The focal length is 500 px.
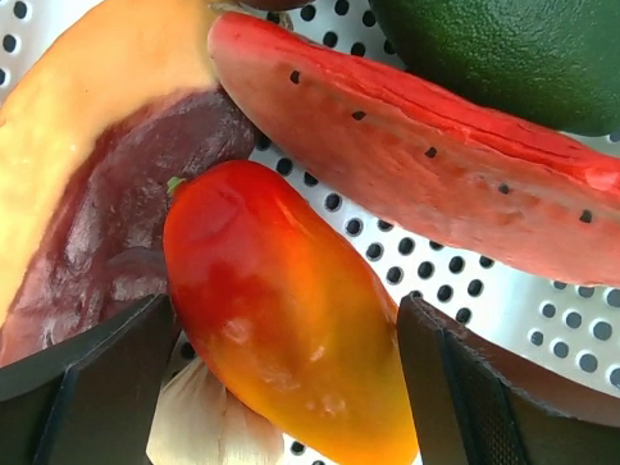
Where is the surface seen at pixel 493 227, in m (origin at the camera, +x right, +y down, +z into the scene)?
(0.052, -0.001, 0.145)

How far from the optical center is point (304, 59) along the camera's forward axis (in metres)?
0.12

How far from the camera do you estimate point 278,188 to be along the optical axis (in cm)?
13.8

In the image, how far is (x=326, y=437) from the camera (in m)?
0.13

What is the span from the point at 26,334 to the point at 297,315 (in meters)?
0.09

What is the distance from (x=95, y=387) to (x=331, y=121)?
0.286 feet

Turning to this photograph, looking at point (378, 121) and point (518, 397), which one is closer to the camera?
point (518, 397)

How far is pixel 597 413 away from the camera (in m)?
0.07

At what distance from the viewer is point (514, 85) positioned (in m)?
0.14

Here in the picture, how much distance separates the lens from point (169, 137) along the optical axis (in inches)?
6.11

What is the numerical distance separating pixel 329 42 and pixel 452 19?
0.180 feet

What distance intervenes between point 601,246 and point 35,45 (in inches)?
7.00

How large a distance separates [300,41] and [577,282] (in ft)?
0.35

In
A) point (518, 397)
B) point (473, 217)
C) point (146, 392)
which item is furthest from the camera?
point (473, 217)

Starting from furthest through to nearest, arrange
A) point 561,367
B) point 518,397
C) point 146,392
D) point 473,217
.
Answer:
point 561,367, point 473,217, point 146,392, point 518,397

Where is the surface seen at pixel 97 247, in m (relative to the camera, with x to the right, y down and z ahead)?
(-0.067, 0.005, 0.156)

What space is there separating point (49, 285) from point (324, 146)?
0.10 meters

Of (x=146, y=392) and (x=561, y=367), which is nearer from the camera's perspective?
(x=146, y=392)

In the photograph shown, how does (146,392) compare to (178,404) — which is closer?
(146,392)

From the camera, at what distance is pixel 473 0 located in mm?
132

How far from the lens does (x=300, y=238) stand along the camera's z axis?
0.428ft

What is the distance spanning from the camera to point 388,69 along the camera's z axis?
0.12 metres

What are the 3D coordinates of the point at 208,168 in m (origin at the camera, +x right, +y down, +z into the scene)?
(-0.032, -0.020, 0.159)
